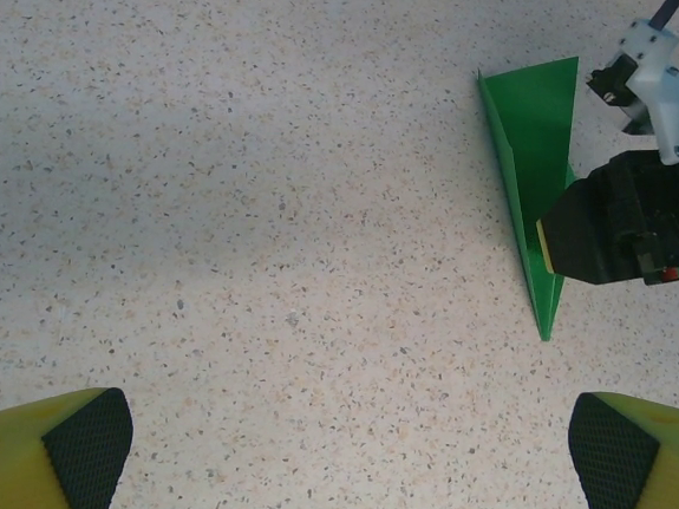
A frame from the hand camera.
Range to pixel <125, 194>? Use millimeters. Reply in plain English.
Pixel <125, 194> sits 265 millimeters from the camera.
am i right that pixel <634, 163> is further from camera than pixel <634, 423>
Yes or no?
yes
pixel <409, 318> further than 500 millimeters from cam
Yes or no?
no
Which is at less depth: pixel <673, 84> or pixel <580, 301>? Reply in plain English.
Pixel <673, 84> and pixel <580, 301> differ in depth, and the closer of them is pixel <673, 84>.
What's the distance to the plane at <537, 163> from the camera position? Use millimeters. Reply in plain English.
The plane at <537, 163> lies at roughly 348 millimeters from the camera.
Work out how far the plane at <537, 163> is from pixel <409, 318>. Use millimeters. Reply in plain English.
The direct distance between the plane at <537, 163> and pixel <409, 318> works out to 162 millimeters.
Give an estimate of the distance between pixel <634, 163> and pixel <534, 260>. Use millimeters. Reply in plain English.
The straight-line distance between pixel <634, 163> and pixel <534, 260> is 112 millimeters.
